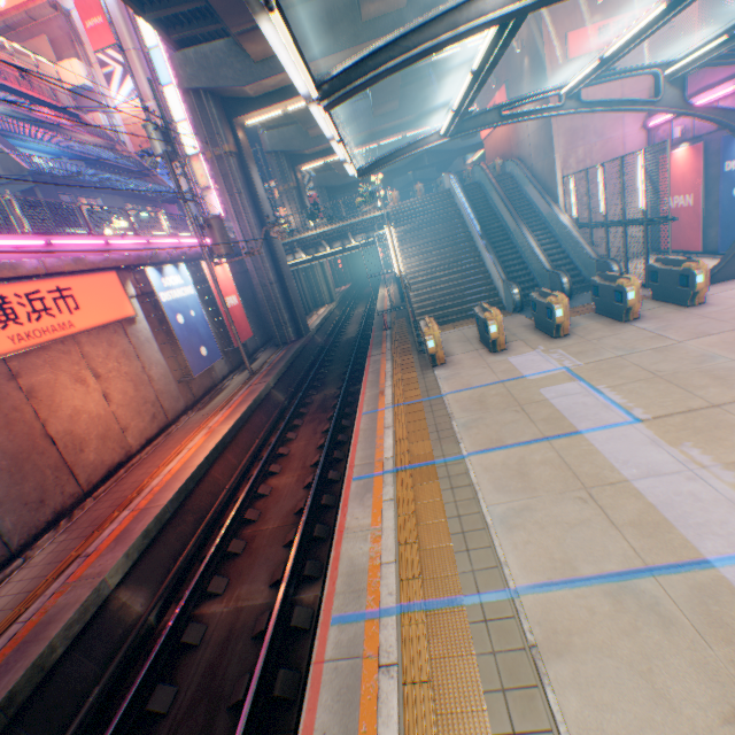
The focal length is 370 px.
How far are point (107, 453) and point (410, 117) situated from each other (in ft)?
106

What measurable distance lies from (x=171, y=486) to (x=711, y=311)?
15609 millimetres

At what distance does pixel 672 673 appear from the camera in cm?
336

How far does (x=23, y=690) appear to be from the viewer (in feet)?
17.3

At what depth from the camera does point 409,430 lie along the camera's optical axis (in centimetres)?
884

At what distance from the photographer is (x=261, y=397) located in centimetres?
1505

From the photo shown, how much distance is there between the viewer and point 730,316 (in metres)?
9.90

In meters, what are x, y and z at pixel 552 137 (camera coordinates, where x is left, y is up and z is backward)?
(-9.00, 11.17, -17.83)

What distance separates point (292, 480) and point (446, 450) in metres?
4.95

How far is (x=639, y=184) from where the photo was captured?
42.1 feet

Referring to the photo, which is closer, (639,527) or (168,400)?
(639,527)

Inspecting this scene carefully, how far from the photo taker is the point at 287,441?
1292cm

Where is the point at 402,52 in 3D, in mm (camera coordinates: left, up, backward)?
(-488, 4390, -5117)

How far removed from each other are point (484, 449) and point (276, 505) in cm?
557

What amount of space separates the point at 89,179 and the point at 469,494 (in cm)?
3275

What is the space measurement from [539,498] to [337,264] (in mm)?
56827

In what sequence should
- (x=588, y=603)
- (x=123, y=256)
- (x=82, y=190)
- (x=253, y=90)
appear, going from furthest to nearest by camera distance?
(x=82, y=190) → (x=253, y=90) → (x=123, y=256) → (x=588, y=603)

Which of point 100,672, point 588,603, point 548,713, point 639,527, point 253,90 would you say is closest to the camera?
point 548,713

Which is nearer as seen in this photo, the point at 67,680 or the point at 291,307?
the point at 67,680

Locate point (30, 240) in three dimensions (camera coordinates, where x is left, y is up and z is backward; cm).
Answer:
(938, 353, -1023)

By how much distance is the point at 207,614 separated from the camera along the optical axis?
691 centimetres

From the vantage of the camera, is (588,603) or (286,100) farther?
(286,100)

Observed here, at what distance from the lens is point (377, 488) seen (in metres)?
7.10
